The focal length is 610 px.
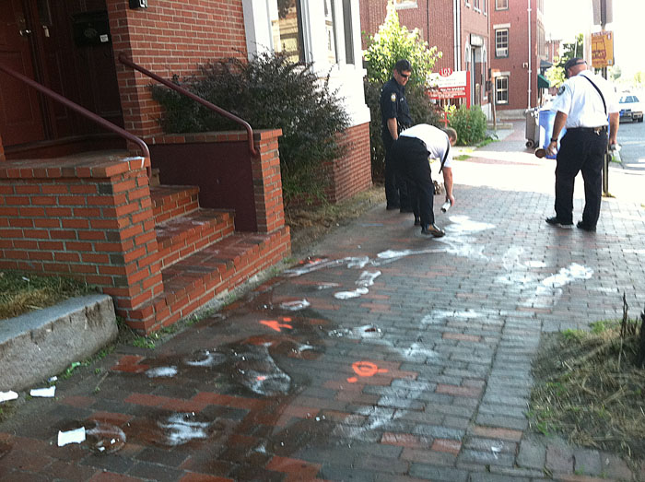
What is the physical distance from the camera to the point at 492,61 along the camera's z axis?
4328 cm

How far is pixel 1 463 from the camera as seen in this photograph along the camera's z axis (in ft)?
9.73

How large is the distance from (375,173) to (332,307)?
7.61 m

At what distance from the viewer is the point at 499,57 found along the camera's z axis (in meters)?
43.4

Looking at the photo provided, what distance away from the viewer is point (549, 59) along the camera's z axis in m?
73.2

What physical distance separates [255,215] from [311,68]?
3.97 metres

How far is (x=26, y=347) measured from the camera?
11.9 feet

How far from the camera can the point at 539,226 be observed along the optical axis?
305 inches

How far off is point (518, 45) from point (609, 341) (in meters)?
43.5

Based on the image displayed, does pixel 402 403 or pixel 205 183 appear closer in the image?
pixel 402 403

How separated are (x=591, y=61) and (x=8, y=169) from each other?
10822 millimetres

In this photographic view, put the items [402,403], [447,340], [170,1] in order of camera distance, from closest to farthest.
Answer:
[402,403], [447,340], [170,1]

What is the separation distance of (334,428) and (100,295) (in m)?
2.04

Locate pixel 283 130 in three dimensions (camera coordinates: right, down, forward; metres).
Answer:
(-0.45, -1.28, 7.03)

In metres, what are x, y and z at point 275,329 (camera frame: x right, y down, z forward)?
(-0.35, 0.67, 4.60)

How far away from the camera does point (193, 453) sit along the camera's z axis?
9.82ft

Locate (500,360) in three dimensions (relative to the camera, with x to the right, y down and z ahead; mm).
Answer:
(1158, 778, 3932)

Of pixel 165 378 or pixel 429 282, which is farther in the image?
pixel 429 282

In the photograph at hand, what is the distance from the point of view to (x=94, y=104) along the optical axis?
7.57 m

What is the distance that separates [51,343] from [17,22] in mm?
4506

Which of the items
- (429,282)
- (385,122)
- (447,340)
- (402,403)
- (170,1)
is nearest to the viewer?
(402,403)

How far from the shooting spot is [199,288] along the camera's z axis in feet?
16.5

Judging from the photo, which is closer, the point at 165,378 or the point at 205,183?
the point at 165,378
